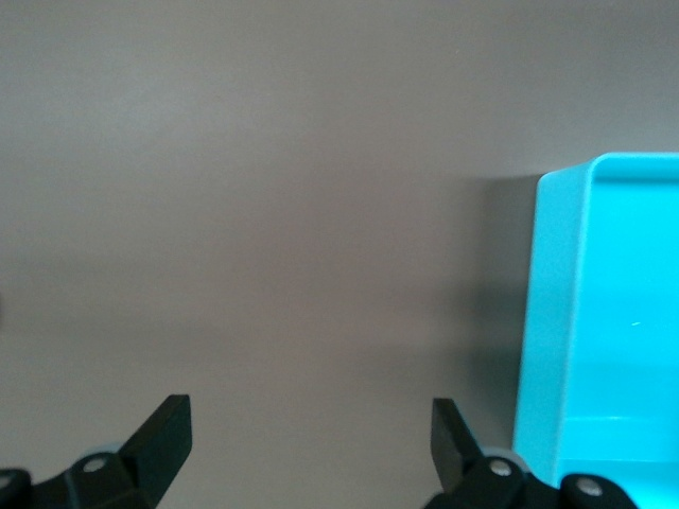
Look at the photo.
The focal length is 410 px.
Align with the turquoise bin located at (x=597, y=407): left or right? Going by the photo, right.
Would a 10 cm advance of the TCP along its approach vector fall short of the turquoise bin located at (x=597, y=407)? Yes.
